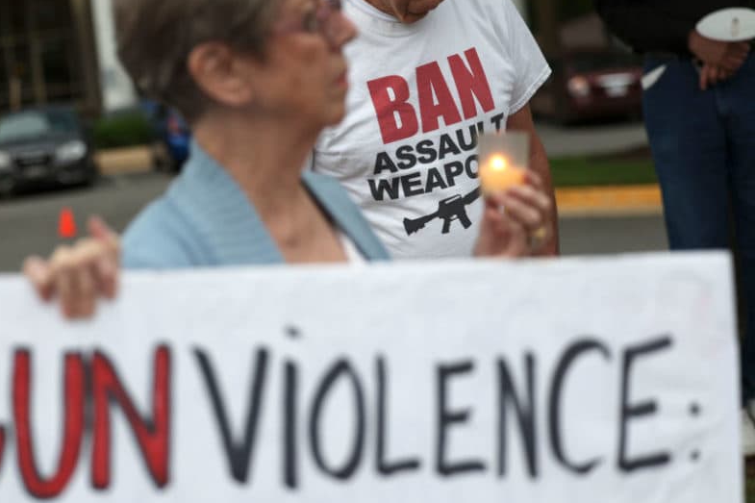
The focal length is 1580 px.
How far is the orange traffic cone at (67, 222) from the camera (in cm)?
1732.8
